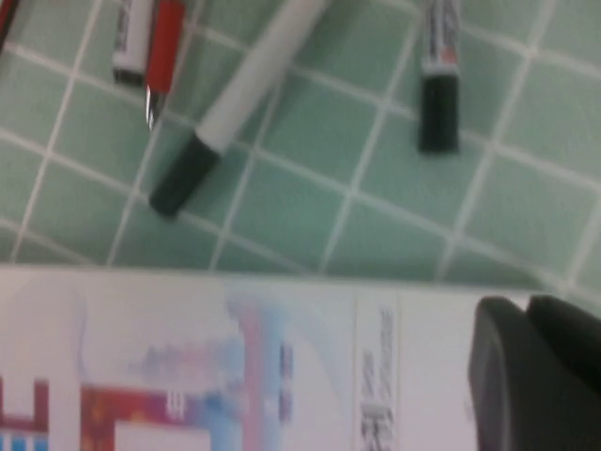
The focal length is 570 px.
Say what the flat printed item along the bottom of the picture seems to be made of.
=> It seems to be made of paper or card.
Please estimate how far the leaflet @ [208, 357] lies from the spot at pixel [244, 349]. I need it in cm.
=> Approximately 1.8 centimeters.
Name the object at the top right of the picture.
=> It looks like a marker pen with a black end.
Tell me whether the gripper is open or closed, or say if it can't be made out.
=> Can't be made out clearly
Less than 50 centimeters between the lens and the leaflet @ [208, 357]?
=> Yes.
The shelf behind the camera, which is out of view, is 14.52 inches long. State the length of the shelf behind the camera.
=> The shelf is 14.52 inches long.
Please determine whether the spot at pixel [29, 99] is closer to the camera than the spot at pixel [558, 414].
=> No.
Depth ordering question: the spot at pixel [143, 192] in front of the spot at pixel [565, 14] relative to the camera?
=> No.
